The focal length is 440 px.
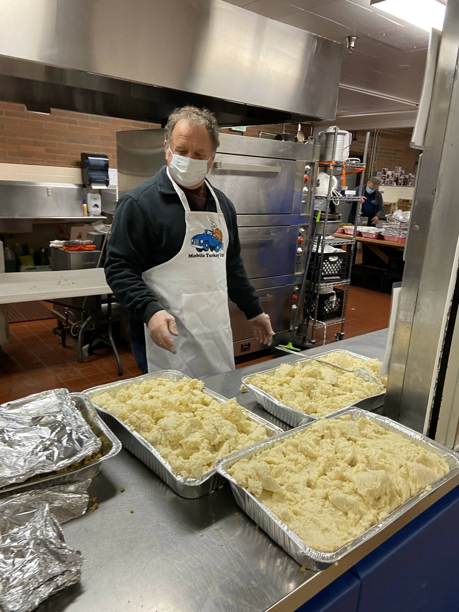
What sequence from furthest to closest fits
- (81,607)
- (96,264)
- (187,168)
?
(96,264) → (187,168) → (81,607)

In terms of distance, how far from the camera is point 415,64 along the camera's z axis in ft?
17.9

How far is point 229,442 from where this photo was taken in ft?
3.72

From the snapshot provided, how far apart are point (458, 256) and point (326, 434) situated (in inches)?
23.4

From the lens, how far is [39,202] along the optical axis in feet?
18.7

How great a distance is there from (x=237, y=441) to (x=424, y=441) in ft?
1.71

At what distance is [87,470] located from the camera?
1.00 m

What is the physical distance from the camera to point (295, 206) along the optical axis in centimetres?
439

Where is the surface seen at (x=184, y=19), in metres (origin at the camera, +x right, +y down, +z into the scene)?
(-0.17, -1.09, 1.67)

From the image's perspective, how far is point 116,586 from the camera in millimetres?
793

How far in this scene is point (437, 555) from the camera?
119cm

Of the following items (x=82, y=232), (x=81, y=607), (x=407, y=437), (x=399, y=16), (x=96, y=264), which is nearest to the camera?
(x=81, y=607)

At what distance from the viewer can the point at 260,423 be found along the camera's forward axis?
1260 millimetres

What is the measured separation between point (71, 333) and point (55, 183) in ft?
7.56

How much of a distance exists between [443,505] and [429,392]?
30cm

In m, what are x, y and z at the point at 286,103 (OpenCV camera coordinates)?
(0.27, -0.95, 2.05)

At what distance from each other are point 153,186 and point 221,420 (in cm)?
121

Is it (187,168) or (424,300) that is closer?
(424,300)

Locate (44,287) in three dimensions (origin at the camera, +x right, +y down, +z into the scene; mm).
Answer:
(-1485, -151, 3527)

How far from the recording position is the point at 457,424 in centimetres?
132

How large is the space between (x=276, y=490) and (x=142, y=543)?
0.30 m

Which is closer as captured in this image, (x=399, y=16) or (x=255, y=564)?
(x=255, y=564)

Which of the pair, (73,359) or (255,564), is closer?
(255,564)
